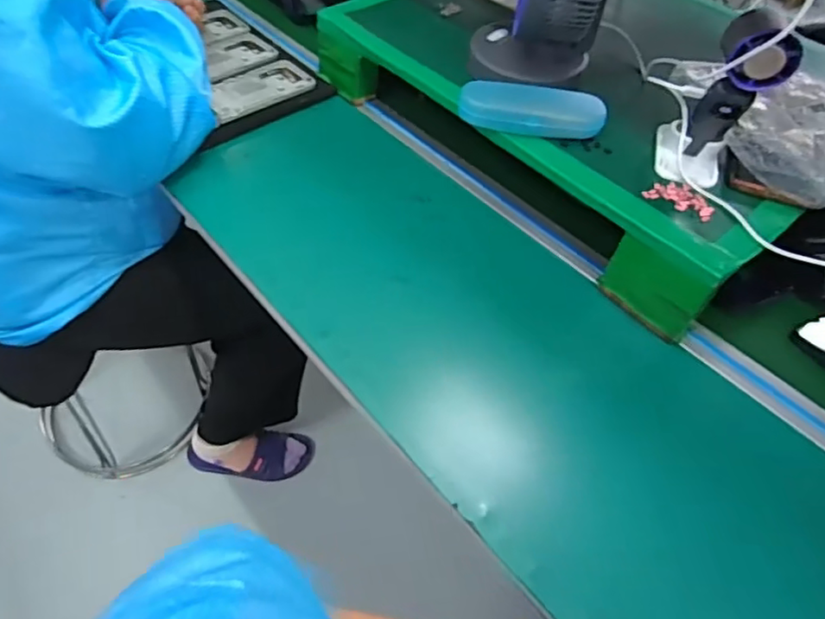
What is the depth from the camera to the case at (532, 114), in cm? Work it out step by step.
Opposite edges: (458, 102), (606, 121)
True size across the view ~ 16.2 cm
Size in the image = sqrt((606 - 458)**2 + (121 - 102)**2) = 149 px
Focal length ~ 600 px
Distance from the camera = focal length * true size / size in the image = 600 * 16.2 / 149 = 65.2 cm
